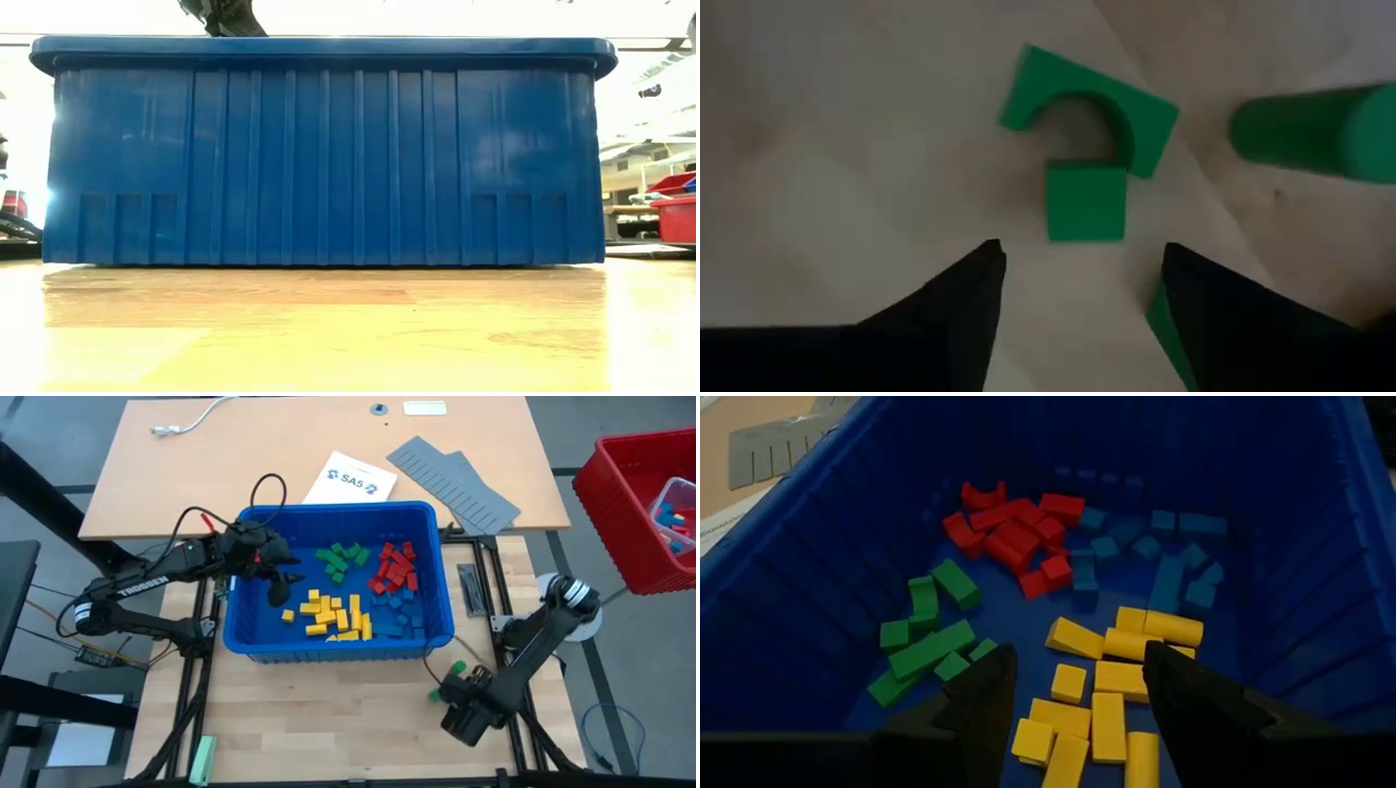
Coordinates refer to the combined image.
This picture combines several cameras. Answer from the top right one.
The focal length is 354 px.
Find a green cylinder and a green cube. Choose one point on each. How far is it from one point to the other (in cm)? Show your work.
Green cylinder: at (1315, 133), depth: about 11.0 cm
Green cube: at (1085, 200), depth: about 12.9 cm
Difference across the image: about 7.4 cm
Depth difference = 12.9 - 11.0 = 1.9 cm
Straight-line distance = sqrt(difference across the image^2 + depth difference^2) = sqrt(7.4^2 + 1.9^2) = 7.6 cm
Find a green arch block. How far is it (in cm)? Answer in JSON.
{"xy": [1100, 86], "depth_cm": 11.8}
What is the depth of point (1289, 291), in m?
0.176
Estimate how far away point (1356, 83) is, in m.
0.155
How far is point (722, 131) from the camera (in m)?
0.147
